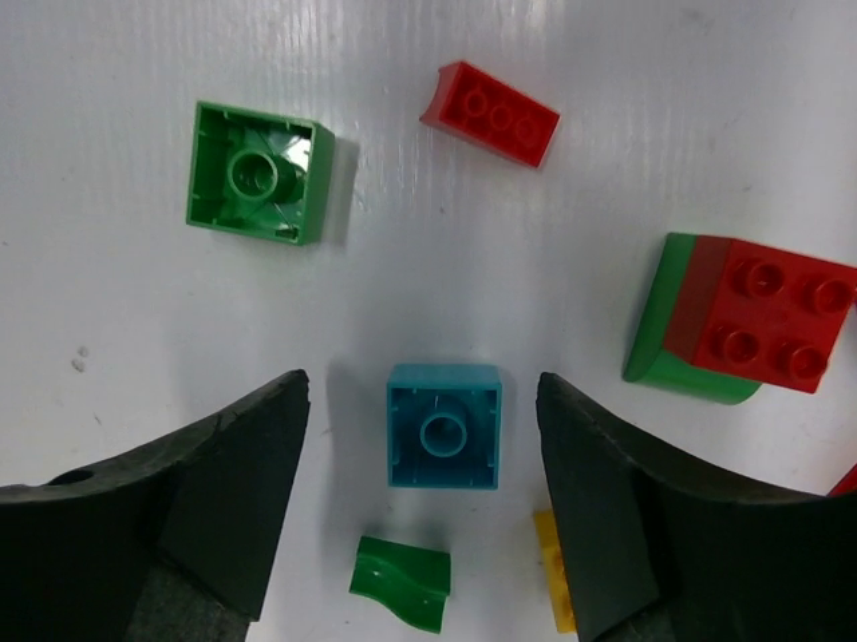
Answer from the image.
Should the green brick located at [260, 166] be moved right or left so that it lands in the horizontal middle of the photo?
(A) left
(B) right
(B)
Along the gripper's pointing axis, does a displacement of 2 cm bring the fingertips beyond the plane level with the green brick located at [260, 166]?
(A) Yes
(B) No
(B)
Should the green brick located at [260, 166] go down or up in the frame in order to reach the small blue brick located at [442, 407]?
(A) down
(B) up
(A)
Could you check if the small blue brick located at [442, 407] is to the left or right of the green brick located at [260, 166] in this image?
(A) left
(B) right
(B)
